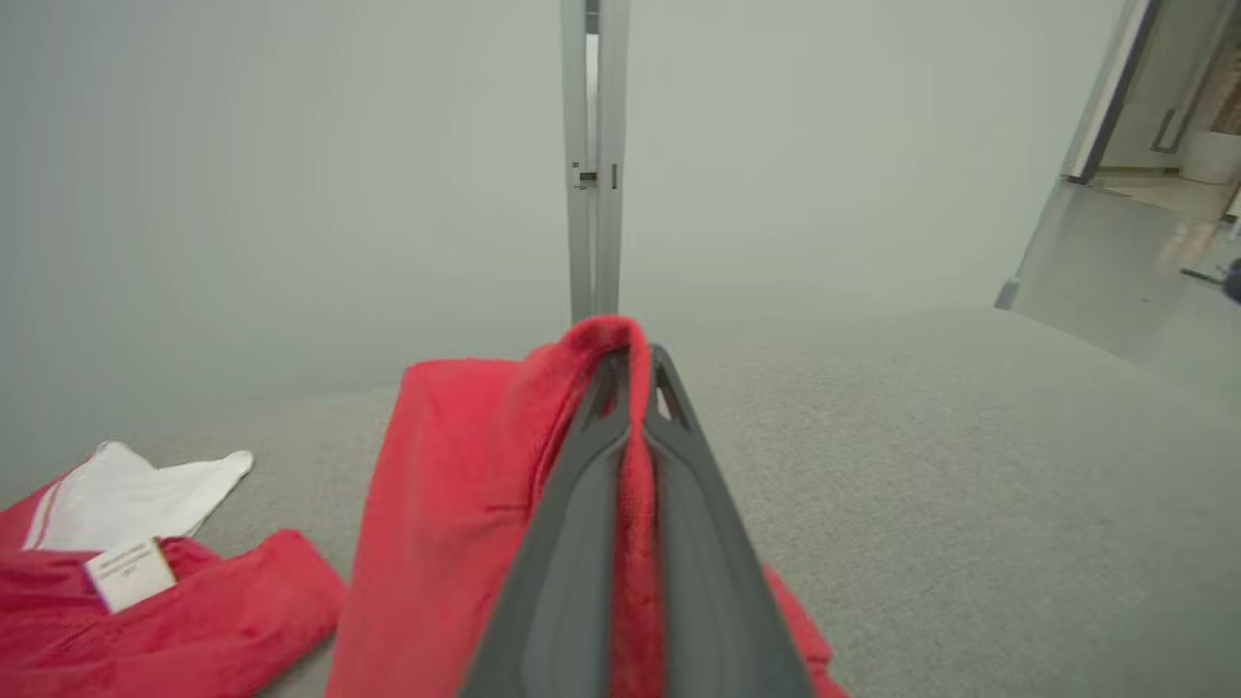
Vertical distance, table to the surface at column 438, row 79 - 22.2 cm.
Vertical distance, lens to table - 24.0 cm.
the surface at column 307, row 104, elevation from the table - 19.4 cm.
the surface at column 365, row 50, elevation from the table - 25.0 cm.
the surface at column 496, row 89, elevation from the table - 21.3 cm.
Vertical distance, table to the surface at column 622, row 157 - 13.4 cm.
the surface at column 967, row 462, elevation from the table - 0.0 cm.
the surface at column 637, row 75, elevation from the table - 23.6 cm.
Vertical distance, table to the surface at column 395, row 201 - 8.0 cm.
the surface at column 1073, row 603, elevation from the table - 0.0 cm.
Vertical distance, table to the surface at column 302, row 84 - 21.4 cm.
